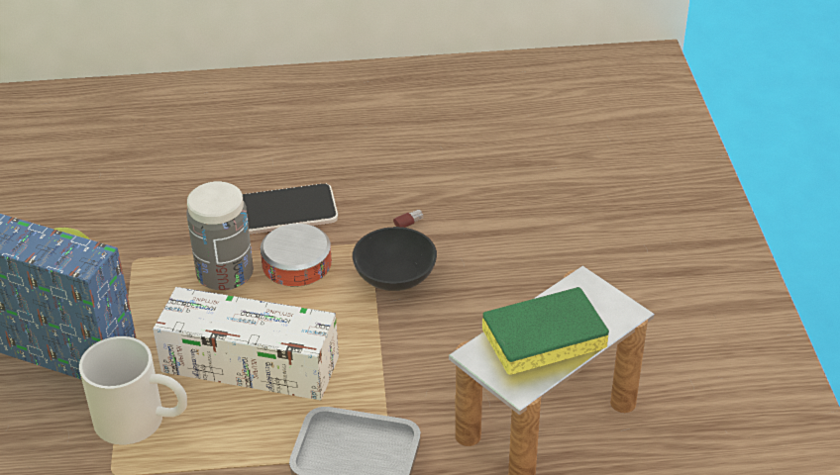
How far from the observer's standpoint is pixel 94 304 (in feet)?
4.748

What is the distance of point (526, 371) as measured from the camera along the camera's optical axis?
1.368m

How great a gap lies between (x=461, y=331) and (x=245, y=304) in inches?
10.00

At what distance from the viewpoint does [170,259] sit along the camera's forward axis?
1.694 metres

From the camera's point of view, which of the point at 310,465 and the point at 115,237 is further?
the point at 115,237

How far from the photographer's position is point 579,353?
1.379 m

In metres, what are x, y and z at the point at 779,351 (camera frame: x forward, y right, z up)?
(1.568, 0.410, -0.131)

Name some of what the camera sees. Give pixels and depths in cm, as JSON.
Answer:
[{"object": "mug", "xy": [130, 401], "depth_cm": 143.2}, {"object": "sponge", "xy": [545, 330], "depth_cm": 137.6}]

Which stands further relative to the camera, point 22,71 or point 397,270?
point 22,71

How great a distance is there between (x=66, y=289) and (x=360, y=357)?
337 mm

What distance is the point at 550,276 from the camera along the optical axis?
1667 mm

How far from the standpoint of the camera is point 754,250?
1.698 m

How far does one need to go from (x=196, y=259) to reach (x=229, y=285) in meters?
0.050

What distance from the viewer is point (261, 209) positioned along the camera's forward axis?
1755 millimetres

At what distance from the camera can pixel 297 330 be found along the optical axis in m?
1.500

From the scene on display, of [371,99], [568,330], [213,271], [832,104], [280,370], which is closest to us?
[568,330]

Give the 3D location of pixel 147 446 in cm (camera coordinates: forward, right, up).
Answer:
(146.9, -29.2, -22.4)

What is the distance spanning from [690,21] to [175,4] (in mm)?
1731
